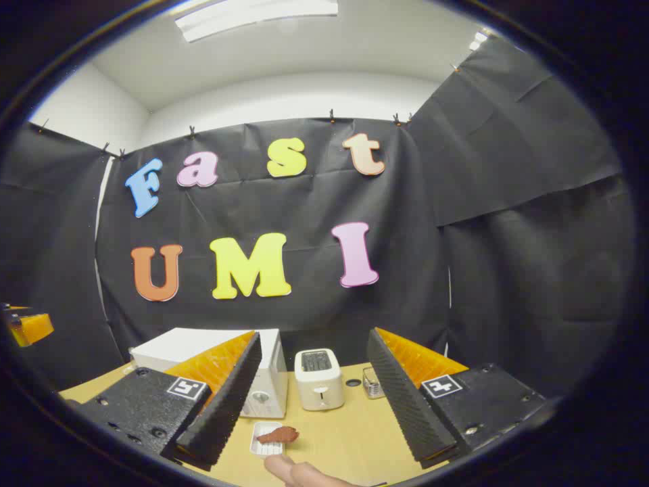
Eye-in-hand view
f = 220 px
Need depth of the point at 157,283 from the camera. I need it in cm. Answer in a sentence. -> In this image, the depth of the point at 157,283 is roughly 77.7 centimetres.
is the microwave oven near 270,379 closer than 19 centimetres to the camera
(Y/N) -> N.
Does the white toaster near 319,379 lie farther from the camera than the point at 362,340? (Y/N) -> N.
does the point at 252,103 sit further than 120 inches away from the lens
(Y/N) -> N.
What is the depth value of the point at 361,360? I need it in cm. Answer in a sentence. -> From the lens, the point at 361,360 is about 86.0 centimetres away.
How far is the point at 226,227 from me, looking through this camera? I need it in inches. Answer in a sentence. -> The camera is separated from the point at 226,227 by 35.8 inches.
